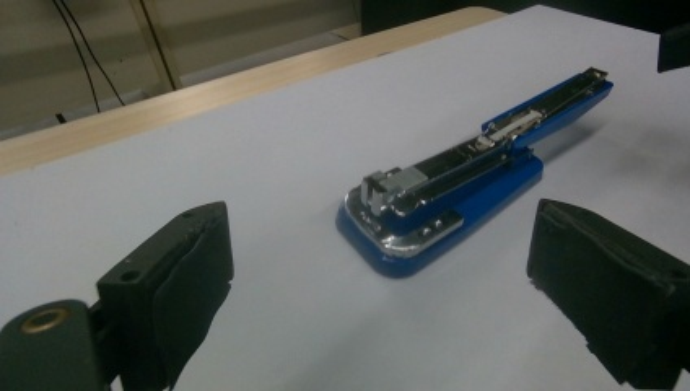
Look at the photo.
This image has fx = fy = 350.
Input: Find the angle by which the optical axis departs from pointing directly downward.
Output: 46 degrees.
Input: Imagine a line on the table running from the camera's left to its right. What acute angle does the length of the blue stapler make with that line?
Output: 30 degrees.
